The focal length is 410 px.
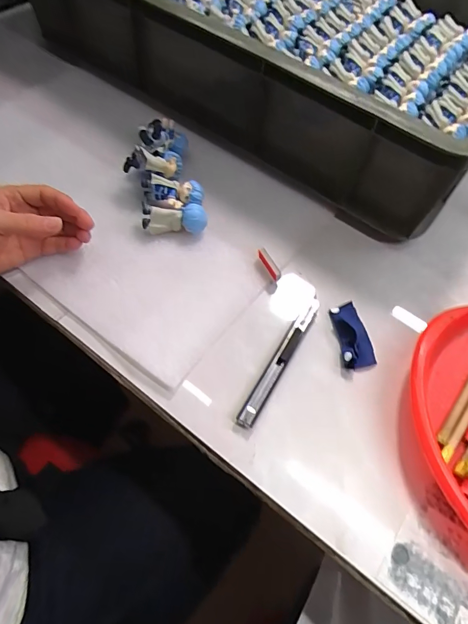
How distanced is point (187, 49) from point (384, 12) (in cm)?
32.8

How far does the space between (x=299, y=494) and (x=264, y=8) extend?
0.623m

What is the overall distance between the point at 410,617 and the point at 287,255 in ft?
0.986

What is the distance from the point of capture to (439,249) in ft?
1.437

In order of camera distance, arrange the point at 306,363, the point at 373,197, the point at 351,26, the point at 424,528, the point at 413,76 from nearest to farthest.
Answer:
the point at 424,528 < the point at 306,363 < the point at 373,197 < the point at 413,76 < the point at 351,26

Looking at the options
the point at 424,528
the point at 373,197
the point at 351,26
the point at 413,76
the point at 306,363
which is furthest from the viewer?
the point at 351,26

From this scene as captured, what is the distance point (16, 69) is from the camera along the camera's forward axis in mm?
565

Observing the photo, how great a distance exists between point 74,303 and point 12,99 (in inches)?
12.88

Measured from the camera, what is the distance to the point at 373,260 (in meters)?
0.415

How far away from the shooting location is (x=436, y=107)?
1.508ft

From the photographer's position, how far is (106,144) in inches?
18.99

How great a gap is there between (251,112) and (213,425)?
1.211 feet

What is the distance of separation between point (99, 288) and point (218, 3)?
1.532ft

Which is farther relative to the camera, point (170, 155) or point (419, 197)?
point (170, 155)

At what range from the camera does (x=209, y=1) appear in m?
0.581

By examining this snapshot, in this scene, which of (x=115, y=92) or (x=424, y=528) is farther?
(x=115, y=92)

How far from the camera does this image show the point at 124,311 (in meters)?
0.371

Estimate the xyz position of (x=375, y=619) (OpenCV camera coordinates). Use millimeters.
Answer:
(132, 286, 380)

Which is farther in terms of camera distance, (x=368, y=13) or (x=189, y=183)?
(x=368, y=13)

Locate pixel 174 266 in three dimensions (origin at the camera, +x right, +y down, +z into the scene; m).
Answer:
(-0.059, -0.045, 0.400)

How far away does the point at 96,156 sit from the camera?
0.472 meters

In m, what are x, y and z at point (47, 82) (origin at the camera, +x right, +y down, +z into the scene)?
(-0.257, -0.317, 0.563)

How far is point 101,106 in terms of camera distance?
53.0 centimetres
